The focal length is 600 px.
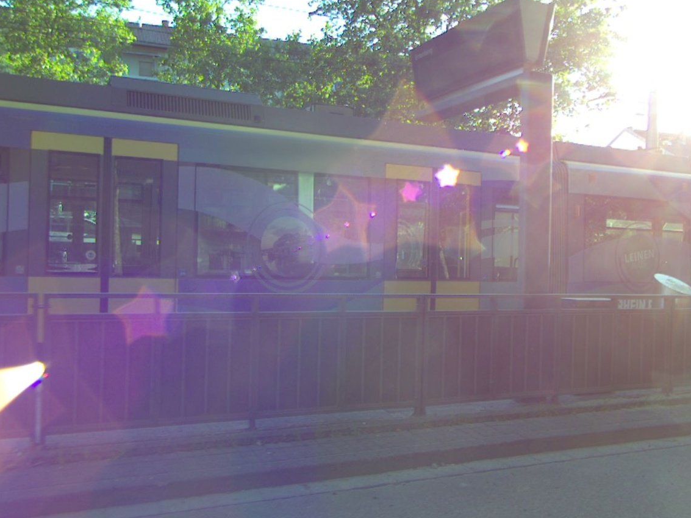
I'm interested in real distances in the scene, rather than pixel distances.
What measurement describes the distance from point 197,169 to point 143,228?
0.89 m

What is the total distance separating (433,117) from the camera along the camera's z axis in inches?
314

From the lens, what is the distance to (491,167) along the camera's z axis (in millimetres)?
8636

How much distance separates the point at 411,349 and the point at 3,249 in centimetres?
410

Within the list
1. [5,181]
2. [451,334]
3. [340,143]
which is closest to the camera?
[451,334]

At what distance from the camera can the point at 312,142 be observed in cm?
732

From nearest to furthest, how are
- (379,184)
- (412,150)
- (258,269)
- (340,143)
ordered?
(258,269)
(340,143)
(412,150)
(379,184)

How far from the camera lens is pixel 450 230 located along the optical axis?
8.29m

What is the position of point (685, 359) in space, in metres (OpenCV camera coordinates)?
(3.34, 0.96, 6.42)

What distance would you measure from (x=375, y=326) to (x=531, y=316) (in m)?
1.57

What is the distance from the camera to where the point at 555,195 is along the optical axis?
923 centimetres

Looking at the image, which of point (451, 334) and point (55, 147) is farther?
point (55, 147)

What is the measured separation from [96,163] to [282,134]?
2.94 metres

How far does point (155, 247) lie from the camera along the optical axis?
6518mm

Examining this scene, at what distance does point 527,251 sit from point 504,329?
0.76 m

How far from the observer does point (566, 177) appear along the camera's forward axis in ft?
30.6

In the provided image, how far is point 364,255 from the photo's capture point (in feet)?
25.3

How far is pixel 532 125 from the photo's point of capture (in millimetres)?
5526

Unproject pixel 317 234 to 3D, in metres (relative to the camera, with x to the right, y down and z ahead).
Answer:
(-0.36, -0.28, 7.39)

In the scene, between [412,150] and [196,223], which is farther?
[412,150]

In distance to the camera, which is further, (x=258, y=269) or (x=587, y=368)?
(x=258, y=269)

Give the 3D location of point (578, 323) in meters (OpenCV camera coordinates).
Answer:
(2.09, 0.56, 5.74)

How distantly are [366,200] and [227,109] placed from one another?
6.79 ft
